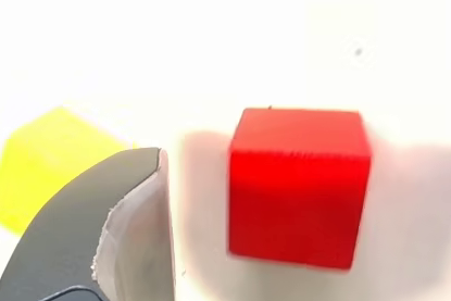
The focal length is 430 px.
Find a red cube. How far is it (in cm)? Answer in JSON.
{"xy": [299, 187], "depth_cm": 12.8}
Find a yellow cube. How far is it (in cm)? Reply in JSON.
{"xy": [42, 176], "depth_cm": 15.1}
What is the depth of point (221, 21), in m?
0.147
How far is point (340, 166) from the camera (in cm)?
12.1
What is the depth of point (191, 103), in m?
0.164
